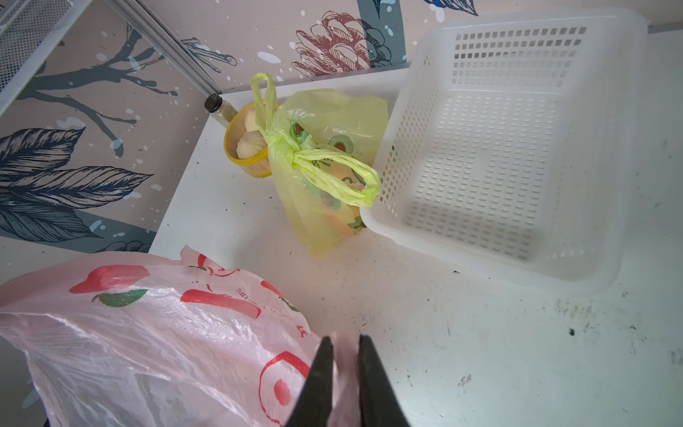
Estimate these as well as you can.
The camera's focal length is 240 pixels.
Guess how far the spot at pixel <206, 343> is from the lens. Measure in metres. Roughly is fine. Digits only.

0.19

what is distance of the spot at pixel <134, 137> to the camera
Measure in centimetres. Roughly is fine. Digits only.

64

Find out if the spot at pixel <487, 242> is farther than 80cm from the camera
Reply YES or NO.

NO

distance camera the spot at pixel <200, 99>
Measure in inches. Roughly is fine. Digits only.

31

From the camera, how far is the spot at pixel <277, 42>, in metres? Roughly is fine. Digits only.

0.61

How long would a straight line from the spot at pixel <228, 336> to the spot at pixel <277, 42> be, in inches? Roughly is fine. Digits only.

26

